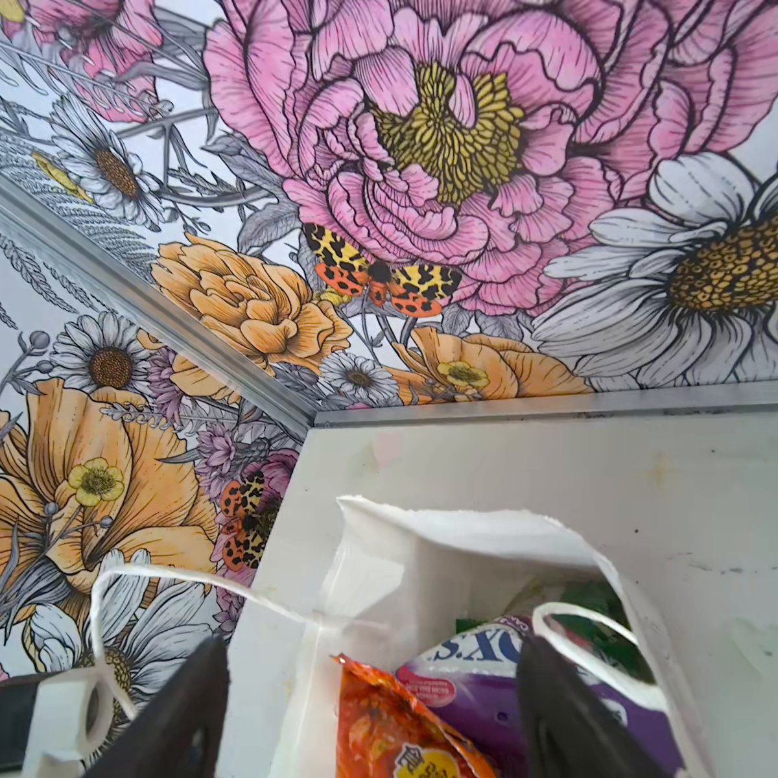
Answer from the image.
Q: How far is the orange snack packet at x=394, y=741 from where the picture was taken? No need to be exact. Write numbers in words.
A: one hundred eighty-four millimetres
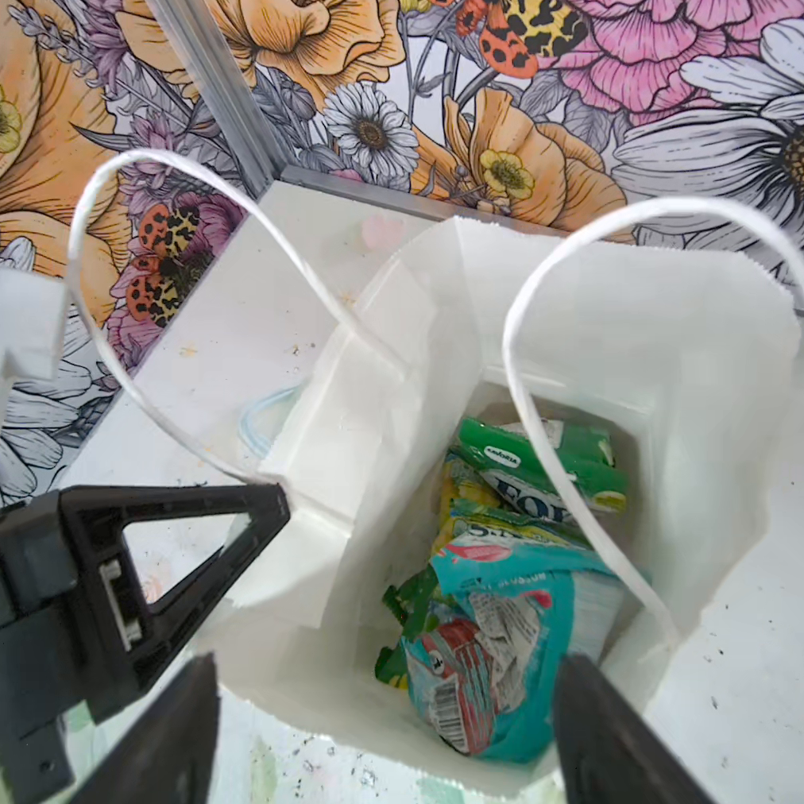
Q: How far is the paper bag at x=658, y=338 from where the picture was taken? No need to be exact. Write numbers in words.
A: two hundred sixty-two millimetres
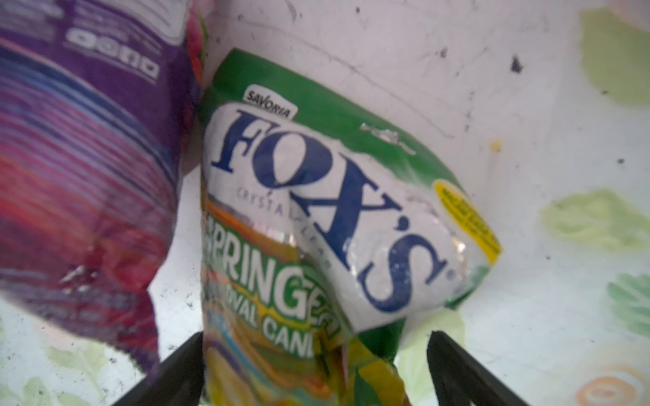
Q: How far is the green packet from where the picture was taken? No need to be exact. Write numbers in words.
A: fifty-two millimetres
